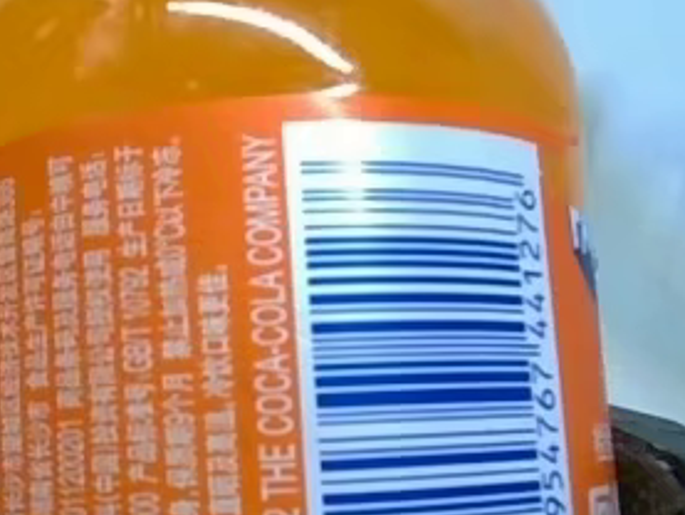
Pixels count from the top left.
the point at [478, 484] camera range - 6.8 cm.
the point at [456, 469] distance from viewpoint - 6.8 cm.
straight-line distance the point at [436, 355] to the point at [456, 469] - 0.8 cm.
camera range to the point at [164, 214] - 6.5 cm.
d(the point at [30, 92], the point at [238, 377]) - 2.8 cm.
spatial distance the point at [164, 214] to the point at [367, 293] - 1.5 cm.
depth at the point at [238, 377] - 6.3 cm.
